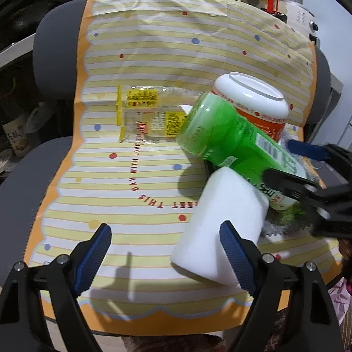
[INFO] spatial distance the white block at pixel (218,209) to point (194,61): 0.271 m.
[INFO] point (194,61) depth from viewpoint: 0.258 m.
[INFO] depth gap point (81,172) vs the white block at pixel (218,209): 0.106 m.
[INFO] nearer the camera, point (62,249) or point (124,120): Point (62,249).
